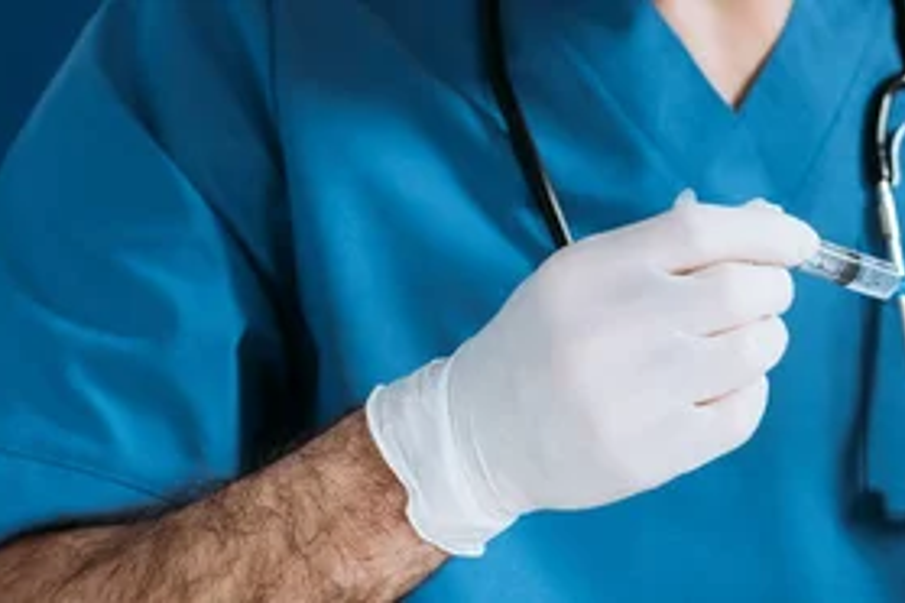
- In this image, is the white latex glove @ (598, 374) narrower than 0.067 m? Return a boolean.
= false
